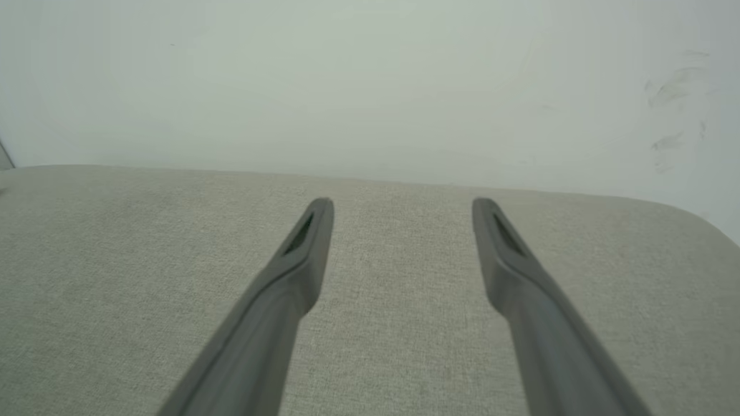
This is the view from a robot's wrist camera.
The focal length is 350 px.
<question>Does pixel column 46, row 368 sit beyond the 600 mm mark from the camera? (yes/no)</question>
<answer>No.</answer>
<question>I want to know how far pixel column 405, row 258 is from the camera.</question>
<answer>Approx. 330 mm.</answer>
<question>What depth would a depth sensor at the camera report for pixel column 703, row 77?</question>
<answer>Approx. 472 mm.</answer>
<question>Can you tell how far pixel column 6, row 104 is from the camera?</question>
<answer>Approx. 779 mm.</answer>
